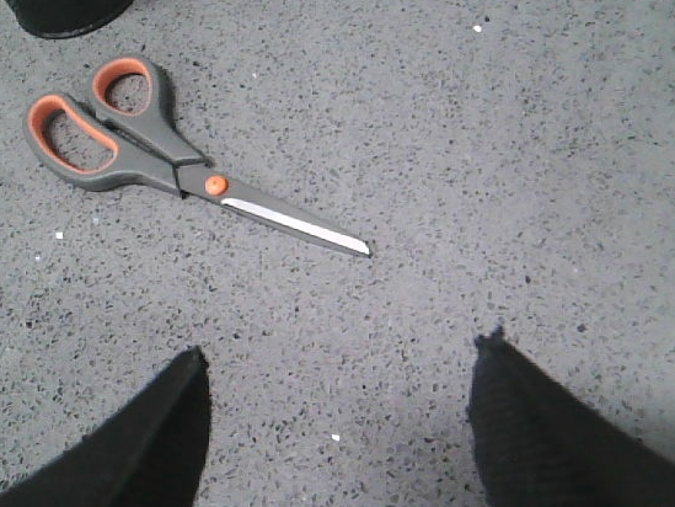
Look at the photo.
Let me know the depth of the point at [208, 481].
Estimated at 23 cm.

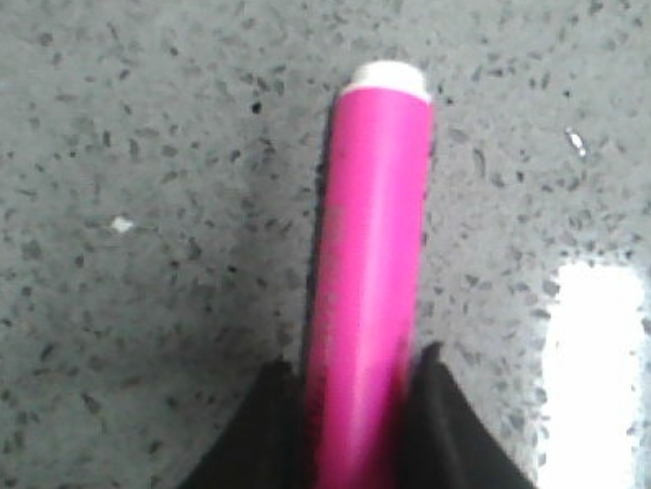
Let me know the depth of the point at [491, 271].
Estimated at 13 cm.

